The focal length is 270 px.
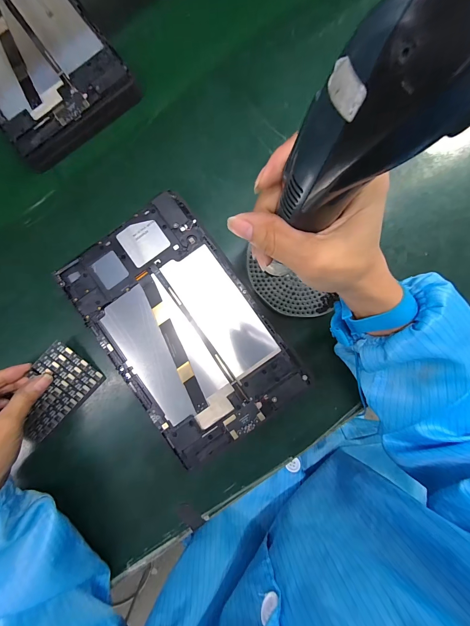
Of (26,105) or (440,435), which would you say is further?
(26,105)

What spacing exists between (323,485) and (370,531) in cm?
7.4

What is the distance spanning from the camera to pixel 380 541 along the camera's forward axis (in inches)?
9.56

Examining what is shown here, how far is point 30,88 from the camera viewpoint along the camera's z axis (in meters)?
0.285

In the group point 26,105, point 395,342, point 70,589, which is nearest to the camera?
point 395,342

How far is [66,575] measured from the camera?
0.761 ft

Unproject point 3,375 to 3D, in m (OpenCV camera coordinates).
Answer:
(-0.224, 0.061, 0.244)

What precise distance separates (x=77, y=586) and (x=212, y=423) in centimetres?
19.4

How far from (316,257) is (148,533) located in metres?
0.328

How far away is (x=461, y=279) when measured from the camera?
0.305 meters

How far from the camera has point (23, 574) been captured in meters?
0.213

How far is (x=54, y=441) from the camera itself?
0.280 metres

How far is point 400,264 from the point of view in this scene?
307mm

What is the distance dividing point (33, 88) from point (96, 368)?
314mm

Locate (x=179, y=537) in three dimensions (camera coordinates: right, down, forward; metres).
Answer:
(-0.061, 0.241, 0.283)

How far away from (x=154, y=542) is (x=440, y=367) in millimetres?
321

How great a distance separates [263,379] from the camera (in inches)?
10.58

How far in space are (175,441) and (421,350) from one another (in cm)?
22.1

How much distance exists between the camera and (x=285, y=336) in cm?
29.4

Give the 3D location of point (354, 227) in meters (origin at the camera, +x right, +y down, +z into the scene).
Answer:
(0.067, -0.049, 0.164)

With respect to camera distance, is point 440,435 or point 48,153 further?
point 48,153

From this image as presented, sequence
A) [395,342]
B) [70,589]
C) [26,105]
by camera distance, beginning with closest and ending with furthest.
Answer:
1. [395,342]
2. [70,589]
3. [26,105]

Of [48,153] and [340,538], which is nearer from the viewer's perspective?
[340,538]
